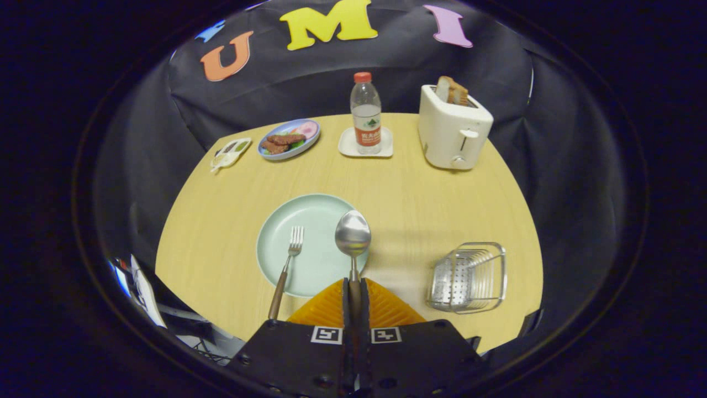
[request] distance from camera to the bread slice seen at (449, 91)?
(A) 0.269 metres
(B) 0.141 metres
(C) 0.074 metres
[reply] A
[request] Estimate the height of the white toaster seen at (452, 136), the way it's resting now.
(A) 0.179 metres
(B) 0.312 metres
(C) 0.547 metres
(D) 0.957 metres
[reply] A
